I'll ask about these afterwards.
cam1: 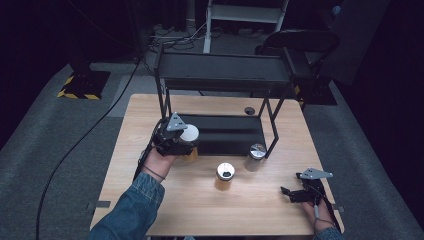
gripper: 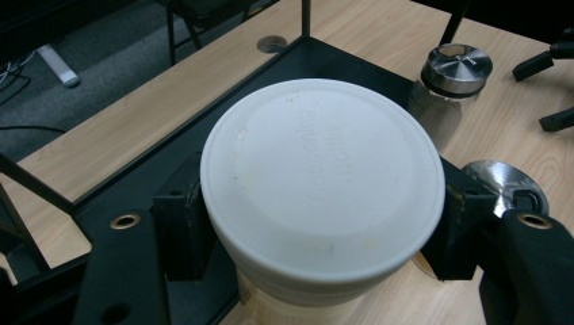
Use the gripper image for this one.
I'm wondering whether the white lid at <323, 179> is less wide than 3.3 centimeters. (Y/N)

N.

